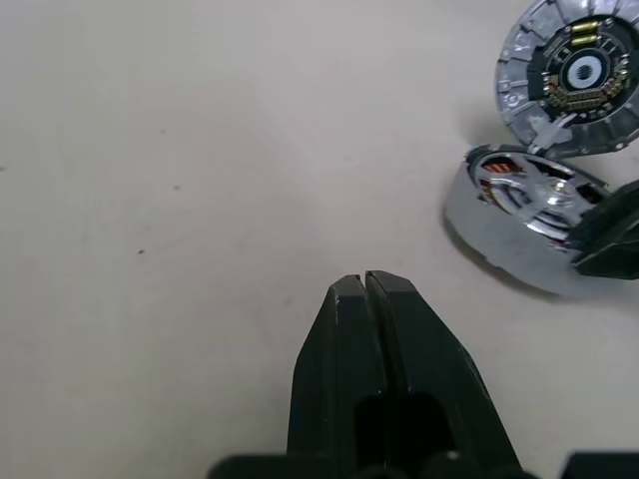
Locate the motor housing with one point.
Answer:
(520, 225)

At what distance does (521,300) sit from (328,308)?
0.393ft

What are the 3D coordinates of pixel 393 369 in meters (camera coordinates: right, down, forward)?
(0.012, 0.020, 0.065)

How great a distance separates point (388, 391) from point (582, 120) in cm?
20.0

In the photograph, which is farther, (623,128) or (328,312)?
(623,128)

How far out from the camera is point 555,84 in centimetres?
19.7

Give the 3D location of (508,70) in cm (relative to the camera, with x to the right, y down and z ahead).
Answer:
(9.7, -9.0, 20.3)

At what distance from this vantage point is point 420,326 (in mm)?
71

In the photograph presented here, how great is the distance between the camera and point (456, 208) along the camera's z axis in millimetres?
179

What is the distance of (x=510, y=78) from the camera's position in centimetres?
20.5

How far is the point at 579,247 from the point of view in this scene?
0.156 meters

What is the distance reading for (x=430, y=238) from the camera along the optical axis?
0.591 feet

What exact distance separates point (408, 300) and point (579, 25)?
187mm

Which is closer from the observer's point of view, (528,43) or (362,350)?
(362,350)

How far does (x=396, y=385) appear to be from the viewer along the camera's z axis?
0.206 ft

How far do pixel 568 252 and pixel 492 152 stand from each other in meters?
0.061

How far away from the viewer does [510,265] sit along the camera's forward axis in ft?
0.546
